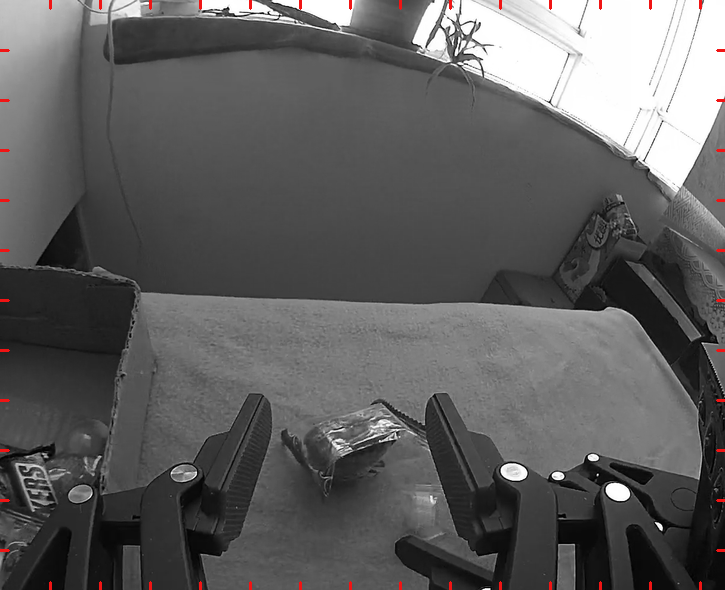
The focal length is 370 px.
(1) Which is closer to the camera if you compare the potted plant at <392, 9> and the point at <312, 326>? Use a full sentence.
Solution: Of the potted plant at <392, 9> and the point at <312, 326>, the lower depth value goes to the point at <312, 326>.
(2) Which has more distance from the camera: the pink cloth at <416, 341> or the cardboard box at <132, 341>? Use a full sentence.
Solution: In terms of distance to the camera, between the cardboard box at <132, 341> and the pink cloth at <416, 341> the larger belongs to the pink cloth.
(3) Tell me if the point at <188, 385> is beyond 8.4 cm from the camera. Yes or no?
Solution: Yes
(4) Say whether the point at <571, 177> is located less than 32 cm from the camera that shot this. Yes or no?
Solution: No
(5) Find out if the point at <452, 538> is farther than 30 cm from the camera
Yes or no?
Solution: No
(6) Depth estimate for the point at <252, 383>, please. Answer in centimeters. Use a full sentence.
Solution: From the lens, the point at <252, 383> is about 21.2 cm away.
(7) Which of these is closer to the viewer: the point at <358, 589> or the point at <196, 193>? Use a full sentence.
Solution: Out of the point at <358, 589> and the point at <196, 193>, closest to the camera is the point at <358, 589>.
